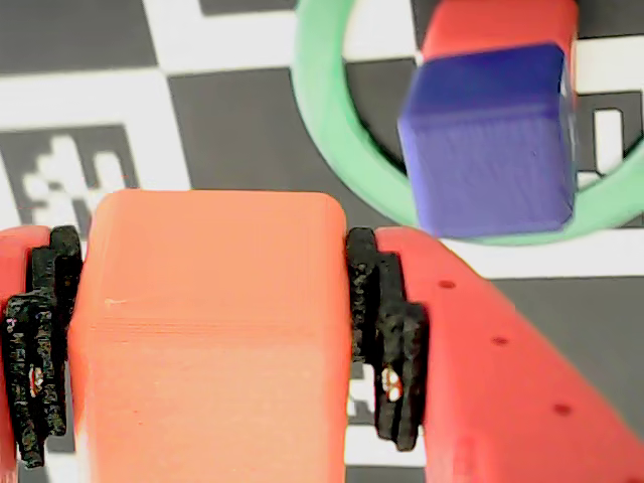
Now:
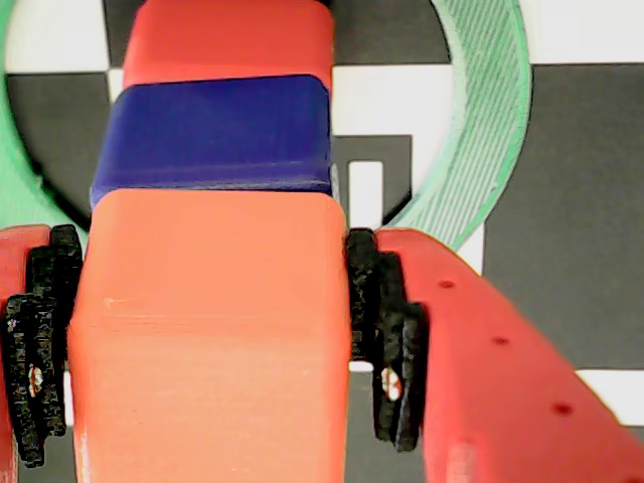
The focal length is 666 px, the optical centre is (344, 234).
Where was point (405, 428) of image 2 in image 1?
on the gripper
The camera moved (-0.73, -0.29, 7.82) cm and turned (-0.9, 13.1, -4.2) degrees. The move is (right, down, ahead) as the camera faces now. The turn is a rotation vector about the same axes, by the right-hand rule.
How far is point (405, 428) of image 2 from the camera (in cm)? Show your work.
In image 1: it moves with the camera, so can't triangulate
Estimated depth ~ 10.4 cm
